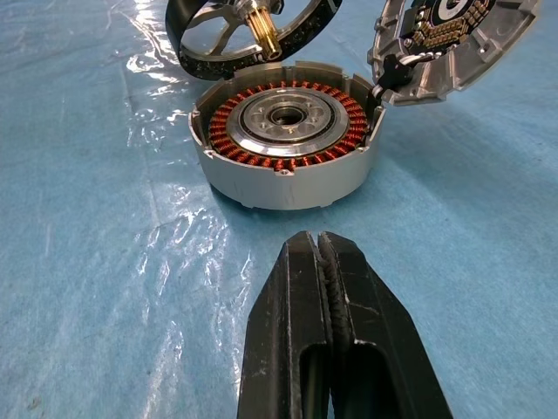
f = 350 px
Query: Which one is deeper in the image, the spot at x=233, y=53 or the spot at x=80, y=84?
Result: spot at x=80, y=84
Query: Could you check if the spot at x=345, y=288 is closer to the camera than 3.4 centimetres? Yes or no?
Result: no
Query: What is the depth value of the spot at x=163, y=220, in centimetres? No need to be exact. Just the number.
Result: 17
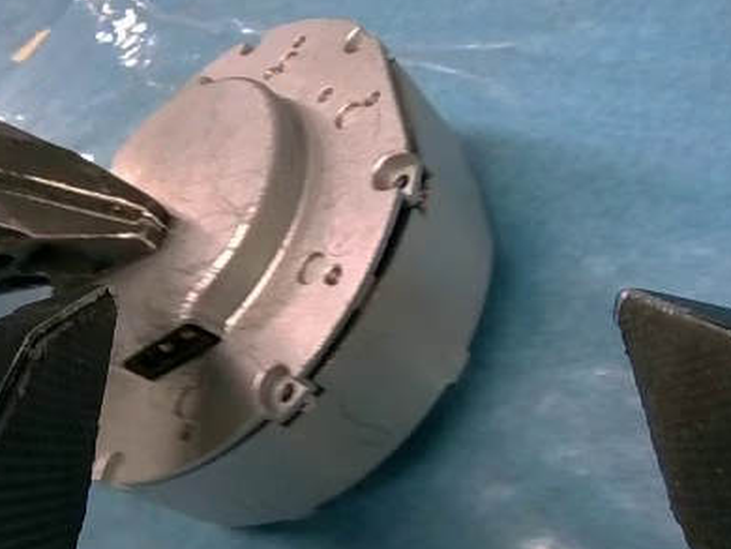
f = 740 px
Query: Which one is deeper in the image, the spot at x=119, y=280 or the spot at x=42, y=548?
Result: spot at x=119, y=280
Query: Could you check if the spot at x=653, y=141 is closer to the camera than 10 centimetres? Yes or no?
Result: no
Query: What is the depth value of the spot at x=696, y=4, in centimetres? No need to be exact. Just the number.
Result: 14
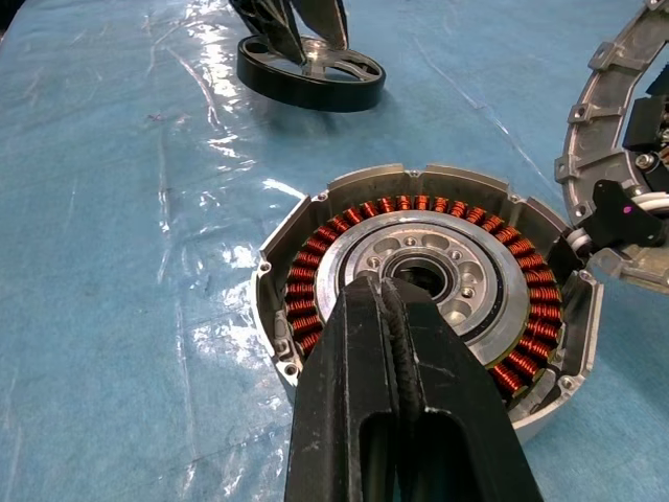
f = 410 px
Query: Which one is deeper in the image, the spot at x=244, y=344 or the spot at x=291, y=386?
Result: spot at x=244, y=344
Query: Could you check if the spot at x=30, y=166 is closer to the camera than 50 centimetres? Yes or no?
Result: yes
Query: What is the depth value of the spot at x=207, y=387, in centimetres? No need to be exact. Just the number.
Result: 13
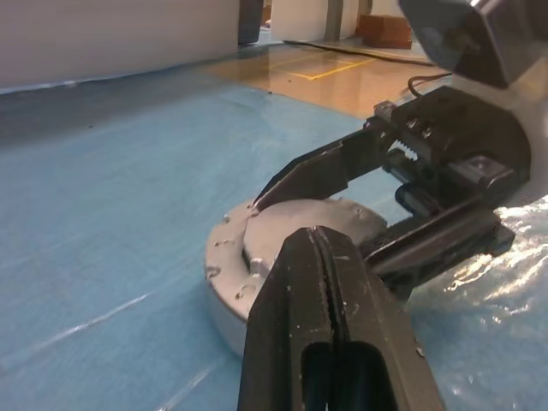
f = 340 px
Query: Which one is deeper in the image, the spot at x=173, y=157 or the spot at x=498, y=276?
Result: spot at x=173, y=157
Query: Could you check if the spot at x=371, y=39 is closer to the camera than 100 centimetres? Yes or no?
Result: yes
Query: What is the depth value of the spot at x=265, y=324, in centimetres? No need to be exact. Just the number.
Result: 6
